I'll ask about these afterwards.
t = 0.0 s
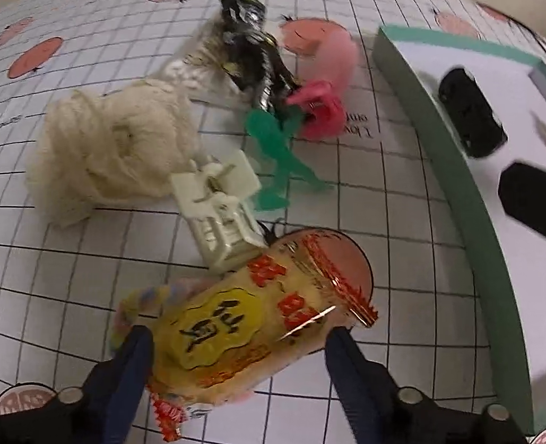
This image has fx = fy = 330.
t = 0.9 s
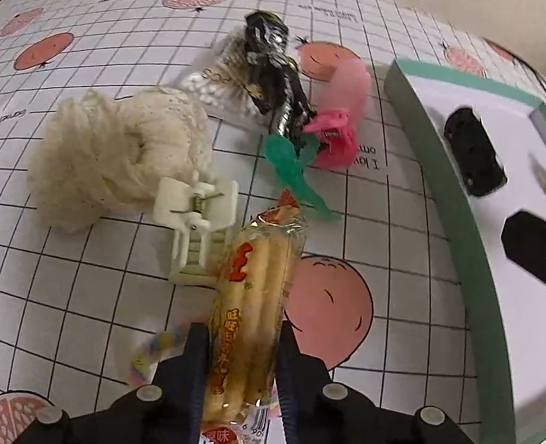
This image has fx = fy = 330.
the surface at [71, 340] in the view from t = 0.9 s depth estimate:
13.9 centimeters
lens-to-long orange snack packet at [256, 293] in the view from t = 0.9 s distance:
10.9 centimeters
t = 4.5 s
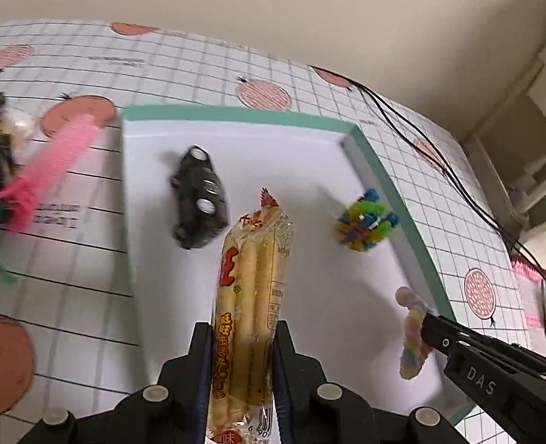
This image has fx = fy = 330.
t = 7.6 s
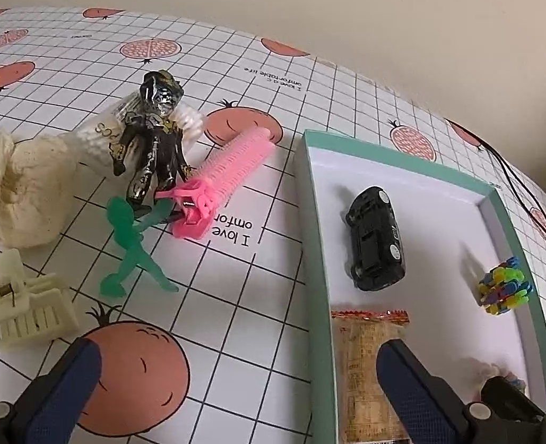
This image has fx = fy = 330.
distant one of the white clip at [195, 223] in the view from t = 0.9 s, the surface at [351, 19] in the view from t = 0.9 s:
the surface at [351, 19] in the view from t = 0.9 s
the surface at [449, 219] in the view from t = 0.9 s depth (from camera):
19.1 centimeters
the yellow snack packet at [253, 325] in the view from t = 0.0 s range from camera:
11.6 centimeters
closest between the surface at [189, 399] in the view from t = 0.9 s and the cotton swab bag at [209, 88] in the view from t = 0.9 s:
the surface at [189, 399] in the view from t = 0.9 s
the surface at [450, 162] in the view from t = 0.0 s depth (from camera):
17.5 centimeters
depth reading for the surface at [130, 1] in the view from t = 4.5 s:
36.0 centimeters
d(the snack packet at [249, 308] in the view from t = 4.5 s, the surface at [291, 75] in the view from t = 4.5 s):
37.6 centimeters
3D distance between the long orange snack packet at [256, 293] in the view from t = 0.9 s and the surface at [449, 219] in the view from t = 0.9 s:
14.9 centimeters
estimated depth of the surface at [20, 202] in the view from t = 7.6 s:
15.4 centimeters
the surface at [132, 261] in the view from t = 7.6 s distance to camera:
16.0 centimeters
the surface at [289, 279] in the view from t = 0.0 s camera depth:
12.8 centimeters
